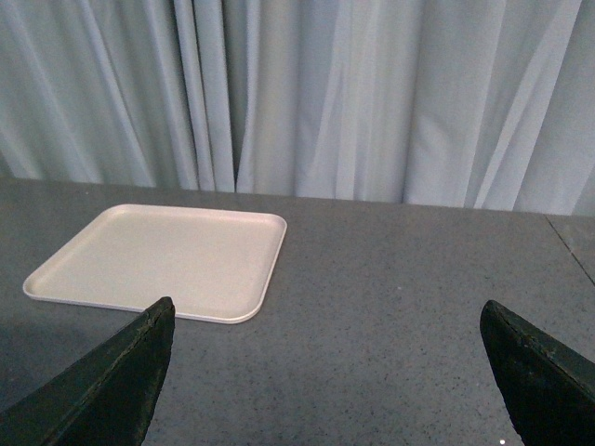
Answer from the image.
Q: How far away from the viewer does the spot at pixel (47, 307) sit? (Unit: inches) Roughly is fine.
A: about 17 in
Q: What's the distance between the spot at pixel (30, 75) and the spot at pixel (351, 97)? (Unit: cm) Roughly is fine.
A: about 53 cm
